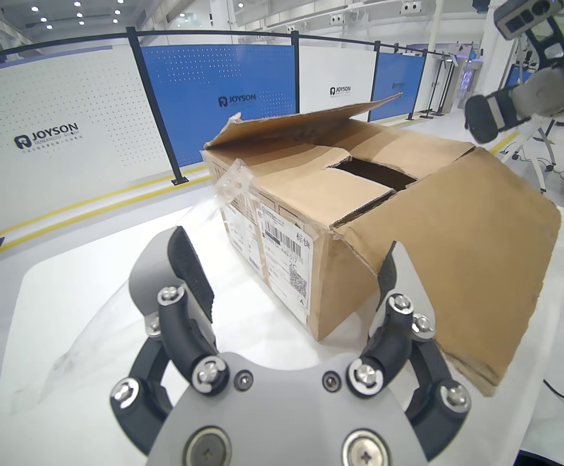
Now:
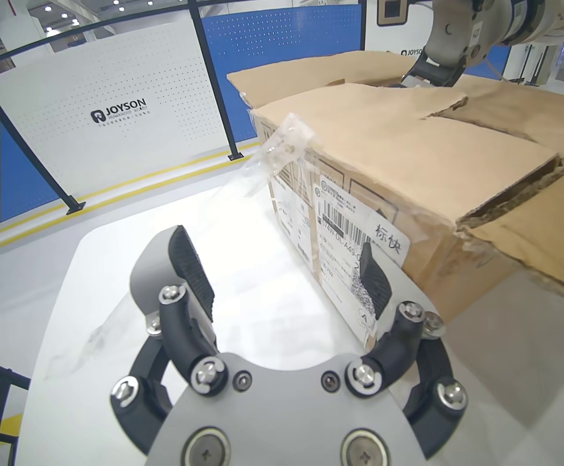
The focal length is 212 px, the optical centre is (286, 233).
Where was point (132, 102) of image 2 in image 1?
[62, 127]
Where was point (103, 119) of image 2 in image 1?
[28, 144]
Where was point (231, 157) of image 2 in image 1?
[174, 181]
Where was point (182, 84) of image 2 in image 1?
[120, 110]
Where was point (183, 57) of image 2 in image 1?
[121, 83]
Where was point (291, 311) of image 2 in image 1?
[248, 312]
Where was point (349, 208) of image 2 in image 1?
[280, 224]
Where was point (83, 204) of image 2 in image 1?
[2, 239]
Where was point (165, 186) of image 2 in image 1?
[102, 215]
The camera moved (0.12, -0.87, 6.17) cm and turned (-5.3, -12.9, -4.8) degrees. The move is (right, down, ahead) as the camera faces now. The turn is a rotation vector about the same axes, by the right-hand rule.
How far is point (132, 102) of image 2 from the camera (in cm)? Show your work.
In image 1: (62, 127)
Lens distortion: too large to triangulate
Depth by eye ≈ 150.6 cm
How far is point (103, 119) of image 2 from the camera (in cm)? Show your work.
In image 1: (28, 144)
Lens distortion: too large to triangulate
Depth by eye ≈ 148.7 cm
